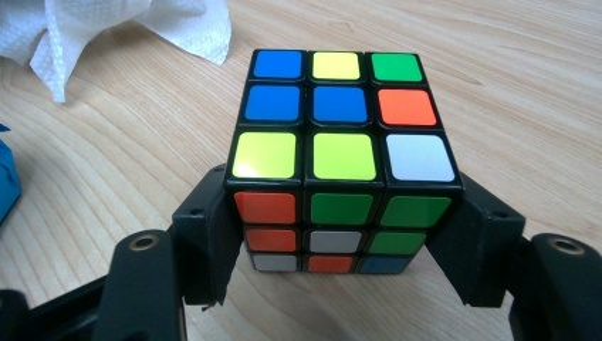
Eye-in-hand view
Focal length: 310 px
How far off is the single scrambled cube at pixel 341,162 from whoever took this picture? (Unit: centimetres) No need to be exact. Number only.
7
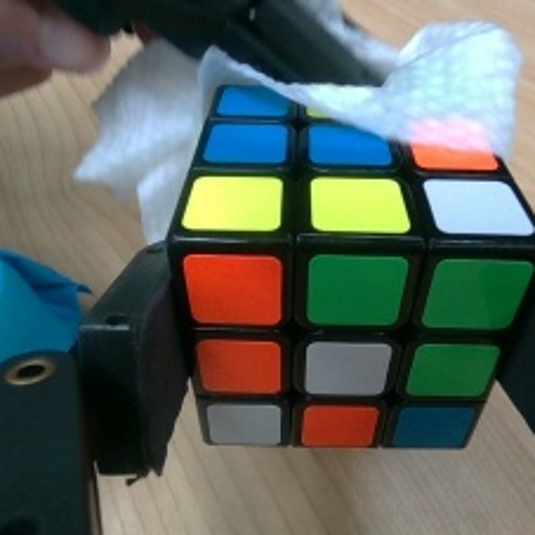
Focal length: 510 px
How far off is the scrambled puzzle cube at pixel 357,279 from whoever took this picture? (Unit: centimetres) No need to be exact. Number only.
8
